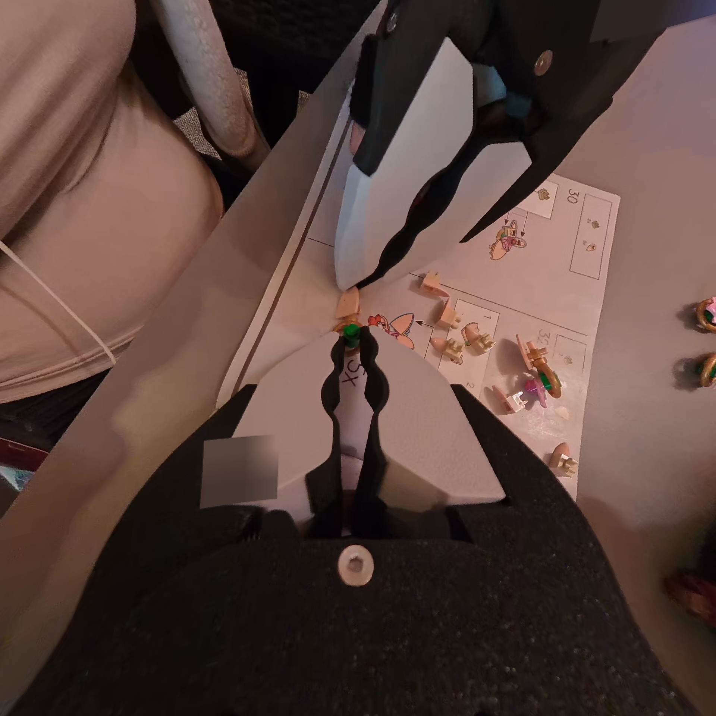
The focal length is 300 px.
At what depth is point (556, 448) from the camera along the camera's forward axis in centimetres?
14.8

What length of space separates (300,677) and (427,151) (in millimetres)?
135

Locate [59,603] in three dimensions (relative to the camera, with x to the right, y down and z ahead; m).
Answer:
(-0.120, 0.099, 0.121)

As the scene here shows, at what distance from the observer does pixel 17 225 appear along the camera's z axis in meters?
0.16

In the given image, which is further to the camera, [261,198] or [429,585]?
[261,198]

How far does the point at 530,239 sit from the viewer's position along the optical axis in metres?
0.17

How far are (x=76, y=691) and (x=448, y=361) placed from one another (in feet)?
0.49

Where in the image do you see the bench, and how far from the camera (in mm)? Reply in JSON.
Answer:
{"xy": [658, 116], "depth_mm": 204}

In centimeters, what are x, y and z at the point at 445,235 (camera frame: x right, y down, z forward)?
(3.9, -5.5, 13.6)

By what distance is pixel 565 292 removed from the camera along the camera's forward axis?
17.0 cm

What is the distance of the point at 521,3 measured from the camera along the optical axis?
81 mm

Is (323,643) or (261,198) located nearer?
(323,643)

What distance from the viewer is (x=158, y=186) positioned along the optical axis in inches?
8.27

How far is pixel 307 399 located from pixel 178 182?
9.05 inches

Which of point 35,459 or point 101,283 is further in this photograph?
point 35,459

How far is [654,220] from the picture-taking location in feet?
0.61

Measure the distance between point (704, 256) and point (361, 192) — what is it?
223mm

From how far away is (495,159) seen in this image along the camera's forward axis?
0.12 m
